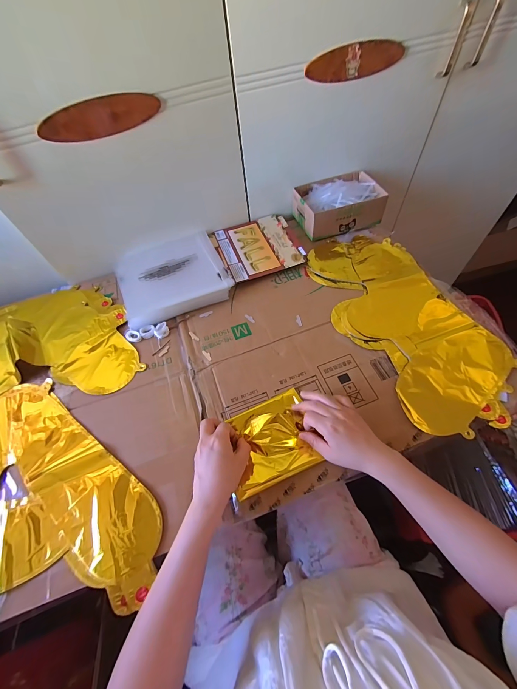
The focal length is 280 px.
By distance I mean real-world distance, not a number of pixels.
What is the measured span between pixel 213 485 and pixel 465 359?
44.8 cm

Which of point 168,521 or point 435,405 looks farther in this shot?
point 435,405

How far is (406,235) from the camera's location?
1392 millimetres

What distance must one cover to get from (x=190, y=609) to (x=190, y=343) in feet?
1.227

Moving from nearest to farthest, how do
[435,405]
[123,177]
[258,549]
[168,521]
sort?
1. [168,521]
2. [435,405]
3. [258,549]
4. [123,177]

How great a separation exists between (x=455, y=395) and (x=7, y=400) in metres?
0.752

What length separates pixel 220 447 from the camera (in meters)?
0.371

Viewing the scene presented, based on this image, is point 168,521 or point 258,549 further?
point 258,549

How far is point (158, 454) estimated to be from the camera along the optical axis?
1.400 feet

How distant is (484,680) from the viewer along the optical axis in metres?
0.218

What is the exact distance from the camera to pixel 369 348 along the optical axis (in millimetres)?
495

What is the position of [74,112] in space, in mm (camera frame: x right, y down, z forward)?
(-298, -375, 452)

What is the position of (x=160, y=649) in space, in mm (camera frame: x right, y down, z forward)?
(-96, 298, 273)

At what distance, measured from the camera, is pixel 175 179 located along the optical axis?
62.1 centimetres

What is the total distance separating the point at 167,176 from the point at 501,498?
999mm

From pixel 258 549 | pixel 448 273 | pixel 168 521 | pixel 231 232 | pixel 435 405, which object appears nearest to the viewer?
pixel 168 521

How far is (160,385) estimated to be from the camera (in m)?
0.491

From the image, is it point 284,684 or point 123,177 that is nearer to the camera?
point 284,684

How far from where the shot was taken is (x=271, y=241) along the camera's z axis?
661 millimetres

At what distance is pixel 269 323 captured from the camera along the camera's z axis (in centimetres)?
54.3

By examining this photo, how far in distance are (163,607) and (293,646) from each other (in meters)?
0.135

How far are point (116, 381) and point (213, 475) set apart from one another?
0.867 ft

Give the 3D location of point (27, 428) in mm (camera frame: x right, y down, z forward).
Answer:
(-384, 139, 464)
